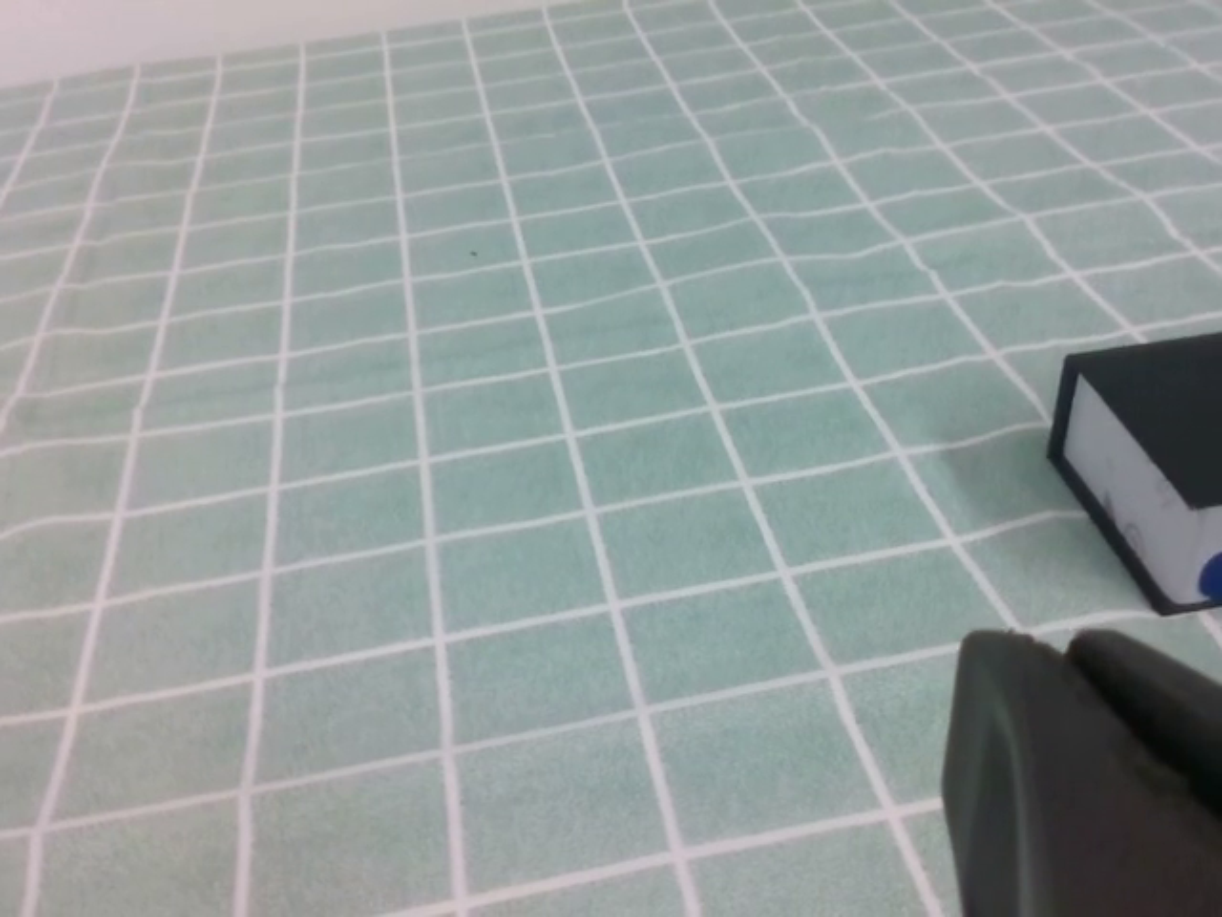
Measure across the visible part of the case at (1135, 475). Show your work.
Physical size ≈ 6.3 cm
Edge pixels: (1135, 344), (1135, 577)
Apparent size = 577 − 344 = 233 px
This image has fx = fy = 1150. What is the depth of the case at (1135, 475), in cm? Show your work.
Distance from the camera = focal length × physical size ÷ apparent size = 1150 × 6.3 ÷ 233 = 31.1 cm
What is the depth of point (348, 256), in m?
0.481
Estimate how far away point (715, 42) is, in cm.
61.8
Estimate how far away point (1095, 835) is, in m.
0.076
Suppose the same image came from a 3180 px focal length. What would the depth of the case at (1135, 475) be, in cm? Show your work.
Distance from the camera = focal length × physical size ÷ apparent size = 3180 × 6.3 ÷ 233 = 86.0 cm
